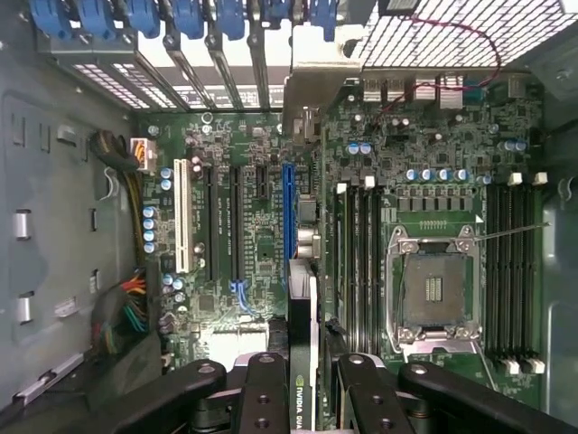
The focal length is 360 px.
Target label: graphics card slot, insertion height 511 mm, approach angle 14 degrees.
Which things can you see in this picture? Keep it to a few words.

Motherboard, graphics card, memory slots, processor socket, cables, gripper, computer case

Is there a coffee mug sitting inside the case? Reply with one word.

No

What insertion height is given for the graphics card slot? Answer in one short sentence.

The insertion height given is 511 mm.

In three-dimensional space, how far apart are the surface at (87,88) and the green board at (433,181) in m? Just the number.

0.252

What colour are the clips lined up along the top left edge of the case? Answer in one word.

Blue

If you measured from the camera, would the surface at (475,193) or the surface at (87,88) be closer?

surface at (87,88)

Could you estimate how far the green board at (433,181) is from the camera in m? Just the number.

0.283

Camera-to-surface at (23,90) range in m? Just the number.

0.160

